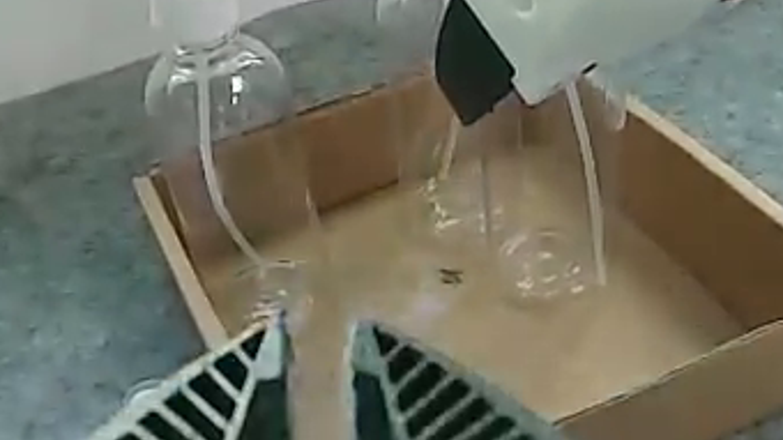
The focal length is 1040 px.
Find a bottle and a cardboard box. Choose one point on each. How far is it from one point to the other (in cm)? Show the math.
Bottle: at (217, 84), depth: about 27.9 cm
Cardboard box: at (719, 323), depth: about 30.4 cm
Difference across the image: about 15.9 cm
Depth difference = 30.4 - 27.9 = 2.5 cm
Straight-line distance = sqrt(difference across the image^2 + depth difference^2) = sqrt(15.9^2 + 2.5^2) = 16.1 cm
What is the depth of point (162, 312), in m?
0.344
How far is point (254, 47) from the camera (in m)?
0.285
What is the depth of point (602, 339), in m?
0.305
